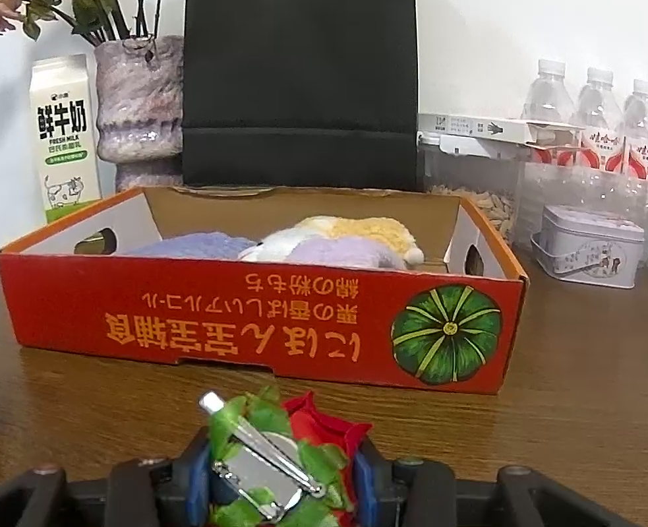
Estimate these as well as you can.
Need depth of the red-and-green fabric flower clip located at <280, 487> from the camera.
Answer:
10.5 cm
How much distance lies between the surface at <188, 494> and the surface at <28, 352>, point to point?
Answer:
27.6 cm
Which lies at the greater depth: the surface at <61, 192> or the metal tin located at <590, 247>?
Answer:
the surface at <61, 192>
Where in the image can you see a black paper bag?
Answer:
<300, 65>
